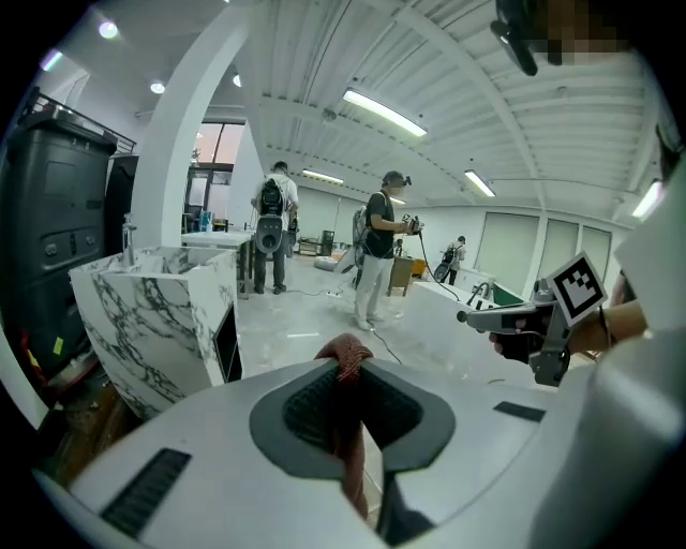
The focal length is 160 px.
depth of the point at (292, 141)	10 ft.
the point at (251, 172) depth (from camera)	14 ft.
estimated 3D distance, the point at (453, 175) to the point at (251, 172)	19 ft.
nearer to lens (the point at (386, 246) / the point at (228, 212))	The point at (386, 246).
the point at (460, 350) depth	4 ft.
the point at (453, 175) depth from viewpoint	10 ft.
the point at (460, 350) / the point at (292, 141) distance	15 ft.
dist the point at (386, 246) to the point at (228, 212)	19 ft.
